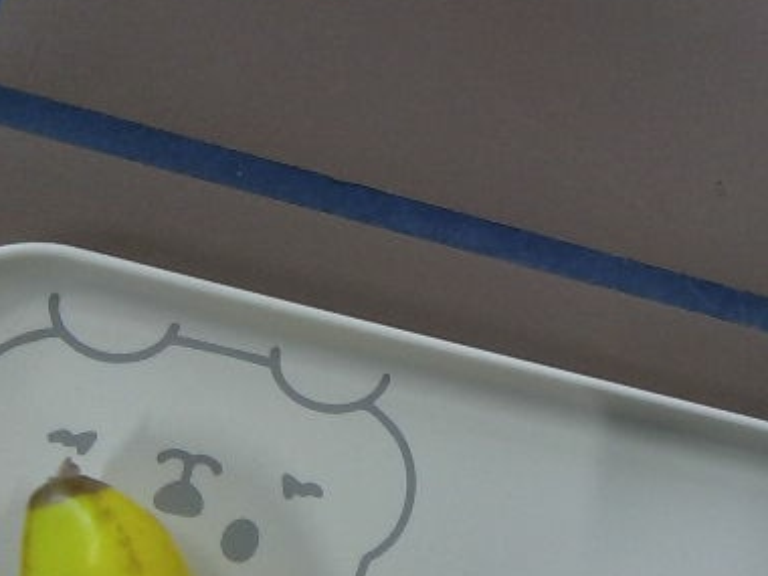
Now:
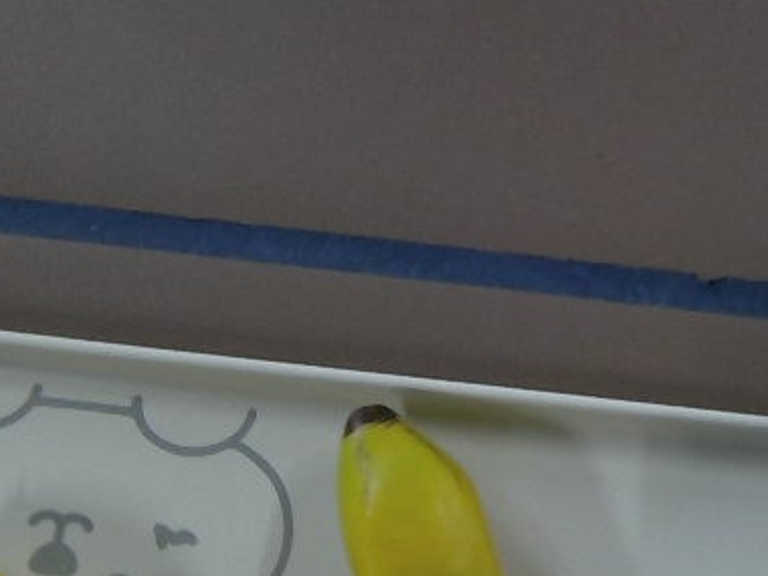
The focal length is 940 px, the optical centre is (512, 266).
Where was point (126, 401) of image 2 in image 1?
[264, 351]
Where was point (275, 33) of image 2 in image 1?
[438, 10]
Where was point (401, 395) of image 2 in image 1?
[533, 380]
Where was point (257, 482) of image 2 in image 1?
[385, 444]
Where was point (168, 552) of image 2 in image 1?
[294, 502]
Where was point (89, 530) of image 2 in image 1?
[218, 473]
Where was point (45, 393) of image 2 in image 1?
[182, 332]
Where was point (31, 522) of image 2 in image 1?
[159, 459]
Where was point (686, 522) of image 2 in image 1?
[758, 521]
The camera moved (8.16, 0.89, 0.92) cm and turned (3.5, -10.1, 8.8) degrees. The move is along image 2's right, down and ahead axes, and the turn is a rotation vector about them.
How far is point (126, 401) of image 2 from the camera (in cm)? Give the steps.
Match in image 1: (264, 351)
Lens distortion: small
Corrected for the turn = (264, 351) rotated by (-3.5, 10.1, -8.8) degrees = (453, 430)
Disparity in x = 453 − 126 = 327 px
Pixels from centre = 453 − 512 = -59 px
Depth = (focal length × move right − pixels from centre × move ahead) ÷ disparity = (940 × 8.16 − (-59) × 0.92) ÷ 327 = (7670.4 − (-54.28)) ÷ 327 = 7724.68 ÷ 327 = 23.6 cm
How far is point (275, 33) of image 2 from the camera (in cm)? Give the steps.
Match in image 1: (438, 10)
Lens distortion: small
Corrected for the turn = (438, 10) rotated by (-3.5, 10.1, -8.8) degrees = (570, 72)
Disparity in x = 570 − 275 = 295 px
Pixels from centre = 570 − 512 = 58 px
Depth = (focal length × move right − pixels from centre × move ahead) ÷ disparity = (940 × 8.16 − 58 × 0.92) ÷ 295 = (7670.4 − 53.36) ÷ 295 = 7617.04 ÷ 295 = 25.8 cm
